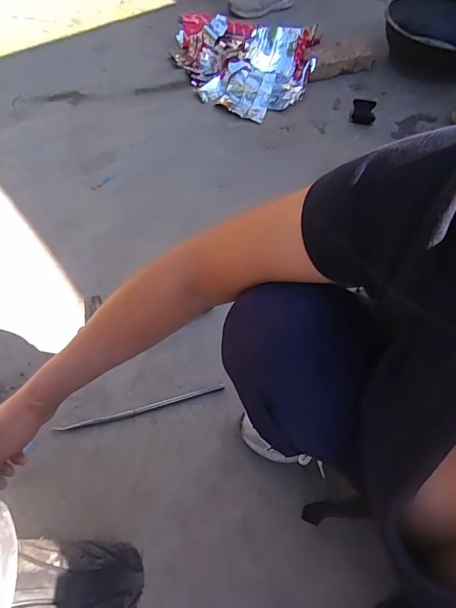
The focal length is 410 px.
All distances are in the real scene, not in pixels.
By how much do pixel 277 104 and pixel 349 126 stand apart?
9.09 inches

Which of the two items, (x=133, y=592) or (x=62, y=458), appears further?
(x=62, y=458)

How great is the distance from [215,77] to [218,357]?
94.1 cm

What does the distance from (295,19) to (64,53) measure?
0.894m

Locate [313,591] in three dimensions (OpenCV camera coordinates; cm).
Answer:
(12.3, 41.0, 58.9)

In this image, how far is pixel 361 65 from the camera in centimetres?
133.5

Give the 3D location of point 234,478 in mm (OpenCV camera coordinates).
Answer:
(10, 283, 670)

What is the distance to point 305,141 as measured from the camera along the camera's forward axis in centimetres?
116.2

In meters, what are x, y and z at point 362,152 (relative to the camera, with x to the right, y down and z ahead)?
(0.383, -0.433, 1.176)

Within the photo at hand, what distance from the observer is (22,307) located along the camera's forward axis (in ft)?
3.488

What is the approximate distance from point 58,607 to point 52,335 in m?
0.835

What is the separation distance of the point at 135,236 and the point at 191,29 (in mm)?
892

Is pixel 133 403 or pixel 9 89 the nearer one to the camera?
pixel 133 403

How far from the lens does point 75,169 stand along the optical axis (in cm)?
103.8

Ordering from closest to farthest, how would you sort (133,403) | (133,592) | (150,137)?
1. (133,592)
2. (133,403)
3. (150,137)

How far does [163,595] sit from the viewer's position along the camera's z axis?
1.926 ft

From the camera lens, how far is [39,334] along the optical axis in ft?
3.541

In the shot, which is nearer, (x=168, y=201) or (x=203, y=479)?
(x=203, y=479)

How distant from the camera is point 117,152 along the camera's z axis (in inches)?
42.73

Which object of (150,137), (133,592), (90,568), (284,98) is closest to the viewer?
(90,568)

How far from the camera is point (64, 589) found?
32.7 centimetres

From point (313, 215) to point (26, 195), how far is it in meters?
0.885

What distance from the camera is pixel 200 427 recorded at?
28.49 inches
